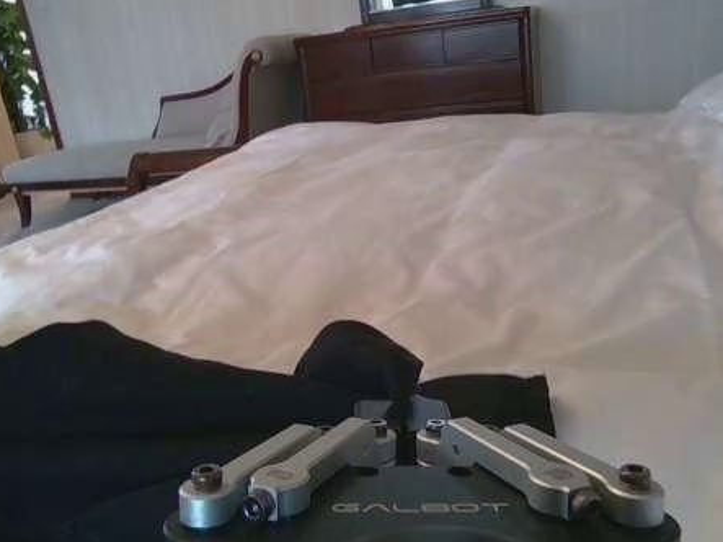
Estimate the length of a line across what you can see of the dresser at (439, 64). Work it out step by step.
Real size ≈ 115.1 cm
Edges: (300, 73), (535, 59)
Apparent size = √((535 − 300)² + (73 − 59)²) = 235 px
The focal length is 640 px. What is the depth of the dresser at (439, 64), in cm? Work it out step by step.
Distance = focal length × real size ÷ apparent size = 640 × 115.1 ÷ 235 = 313.5 cm
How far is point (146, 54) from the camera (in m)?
4.008
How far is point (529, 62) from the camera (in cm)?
289.5
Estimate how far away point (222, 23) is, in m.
3.774
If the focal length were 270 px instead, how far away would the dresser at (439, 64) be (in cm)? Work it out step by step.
Distance = focal length × real size ÷ apparent size = 270 × 115.1 ÷ 235 = 132.2 cm
